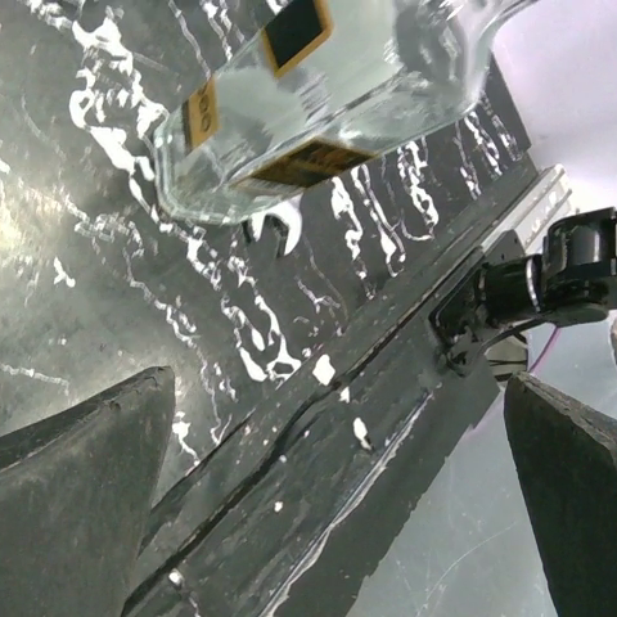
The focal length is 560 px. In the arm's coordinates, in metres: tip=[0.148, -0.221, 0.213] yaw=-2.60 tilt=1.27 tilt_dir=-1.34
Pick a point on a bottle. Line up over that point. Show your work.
Bottle: pixel (357, 73)
Going straight down, the gripper lands at: (76, 420)
Offset right in the picture: about 0.033 m
Offset up in the picture: about 0.128 m
Picture right, in the arm's axes = (cos(yaw), sin(yaw)) = (cos(-2.60), sin(-2.60)) = (-0.857, -0.516)
Picture up, in the arm's axes = (-sin(yaw), cos(yaw)) = (0.516, -0.857)
Move = offset right * picture right + offset up * picture up = 0.033 * (-0.857, -0.516) + 0.128 * (0.516, -0.857) = (0.038, -0.127) m
New position = tip + move = (0.148, -0.221) + (0.038, -0.127) = (0.186, -0.348) m
Length of the move = sqrt(0.038^2 + (-0.127)^2) = 0.133 m
Lined up before the move (within 0.02 m)? 0.133 >= 0.02, so no
